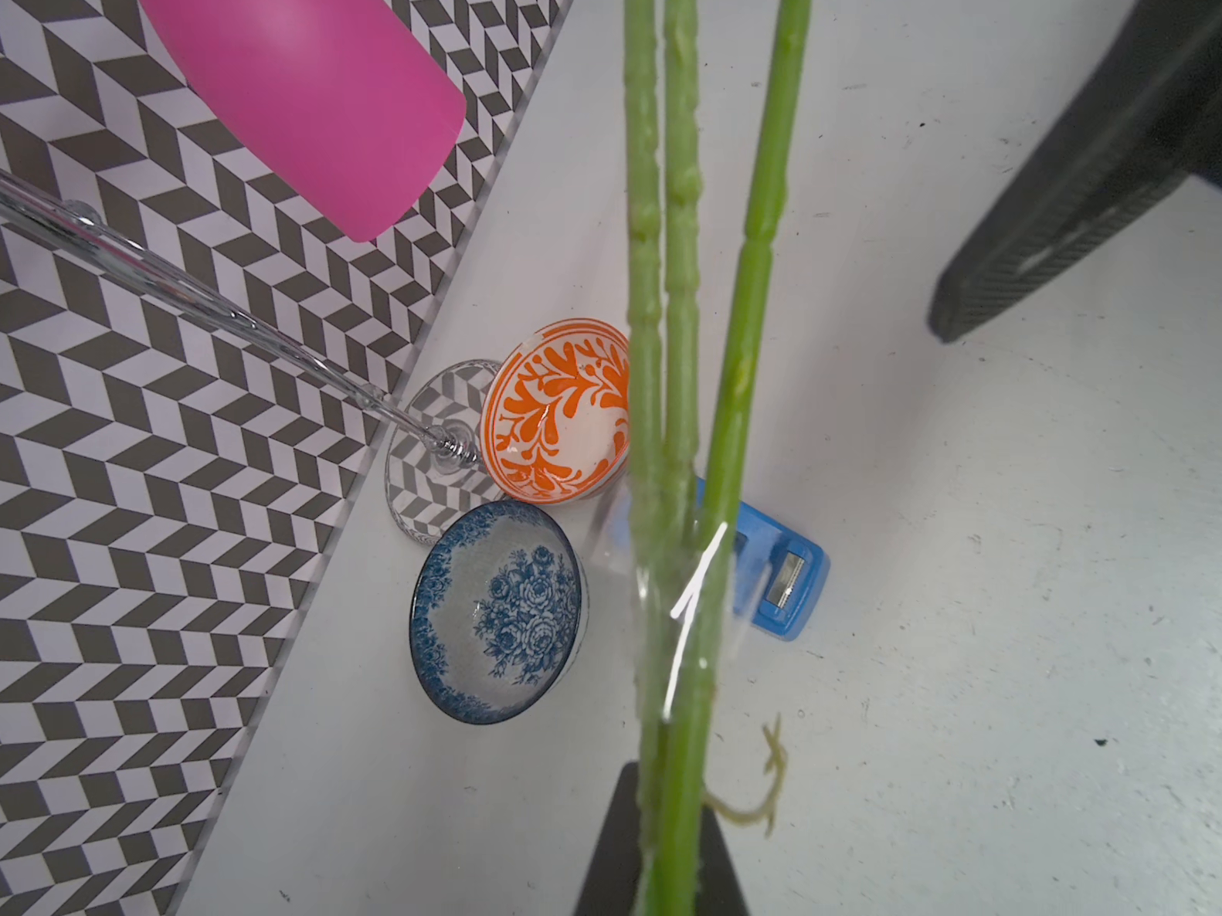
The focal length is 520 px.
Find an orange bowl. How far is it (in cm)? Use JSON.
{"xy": [555, 422], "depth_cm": 35.7}
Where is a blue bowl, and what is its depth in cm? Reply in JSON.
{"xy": [499, 589], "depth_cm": 34.2}
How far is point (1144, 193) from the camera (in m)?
0.096
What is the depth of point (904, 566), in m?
0.272
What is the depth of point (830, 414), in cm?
30.7
